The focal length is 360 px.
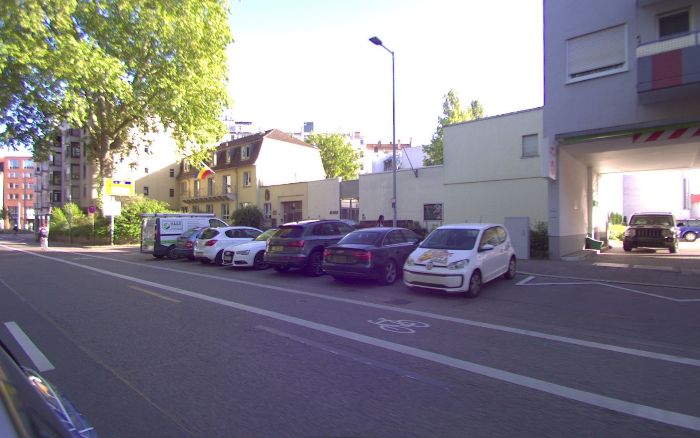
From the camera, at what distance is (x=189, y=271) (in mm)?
13195

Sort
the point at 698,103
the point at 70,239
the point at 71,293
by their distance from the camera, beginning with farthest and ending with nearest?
the point at 70,239
the point at 698,103
the point at 71,293

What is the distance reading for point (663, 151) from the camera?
12947mm

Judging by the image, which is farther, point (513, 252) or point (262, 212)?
point (262, 212)

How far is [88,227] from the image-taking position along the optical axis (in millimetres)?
30232

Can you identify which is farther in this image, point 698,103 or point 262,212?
point 262,212

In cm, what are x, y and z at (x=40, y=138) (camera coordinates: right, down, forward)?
(-3100, -780, 3704)

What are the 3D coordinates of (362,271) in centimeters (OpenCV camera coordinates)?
(44, 123, 864)

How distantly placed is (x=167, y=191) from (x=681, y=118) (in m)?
51.5

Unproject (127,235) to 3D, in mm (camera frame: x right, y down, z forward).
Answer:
(-16729, 1349, 28062)

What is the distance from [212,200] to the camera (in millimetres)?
42393

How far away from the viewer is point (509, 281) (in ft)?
29.7

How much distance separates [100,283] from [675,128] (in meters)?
16.1

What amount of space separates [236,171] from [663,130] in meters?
37.5

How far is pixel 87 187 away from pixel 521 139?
46.5 m

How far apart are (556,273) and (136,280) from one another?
11680mm

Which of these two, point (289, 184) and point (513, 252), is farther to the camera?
point (289, 184)

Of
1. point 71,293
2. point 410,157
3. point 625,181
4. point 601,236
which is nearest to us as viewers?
point 71,293

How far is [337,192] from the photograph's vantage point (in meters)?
31.4

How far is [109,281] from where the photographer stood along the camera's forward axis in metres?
10.2

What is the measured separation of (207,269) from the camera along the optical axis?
43.4 ft

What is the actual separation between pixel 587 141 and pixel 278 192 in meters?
29.1

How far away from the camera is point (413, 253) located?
850 centimetres
